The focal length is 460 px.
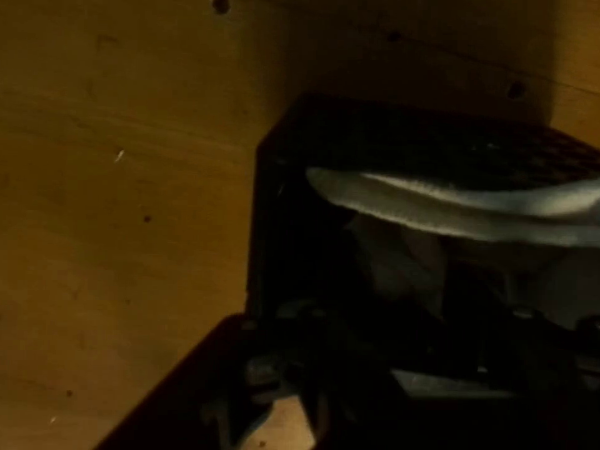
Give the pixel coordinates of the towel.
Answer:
(501, 212)

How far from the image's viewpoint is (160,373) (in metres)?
0.34

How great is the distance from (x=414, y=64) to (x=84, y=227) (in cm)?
22.5

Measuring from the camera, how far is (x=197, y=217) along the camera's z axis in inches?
11.33

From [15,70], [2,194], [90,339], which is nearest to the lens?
[15,70]

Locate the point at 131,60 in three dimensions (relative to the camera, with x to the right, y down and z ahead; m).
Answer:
(-0.092, -0.091, 0.255)

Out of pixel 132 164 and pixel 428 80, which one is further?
pixel 132 164

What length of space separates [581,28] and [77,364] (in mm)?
386

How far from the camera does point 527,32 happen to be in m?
0.23

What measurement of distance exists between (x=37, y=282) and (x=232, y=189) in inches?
6.30

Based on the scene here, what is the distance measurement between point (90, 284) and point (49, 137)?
101mm

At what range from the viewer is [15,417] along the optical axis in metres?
0.38

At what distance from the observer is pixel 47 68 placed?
0.859 feet

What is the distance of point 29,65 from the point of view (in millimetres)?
262

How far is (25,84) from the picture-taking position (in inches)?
10.50

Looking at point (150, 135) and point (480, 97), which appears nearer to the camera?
point (480, 97)

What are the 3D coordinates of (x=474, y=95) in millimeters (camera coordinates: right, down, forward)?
(92, -69, 241)

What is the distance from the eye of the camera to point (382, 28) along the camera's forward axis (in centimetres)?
23.4
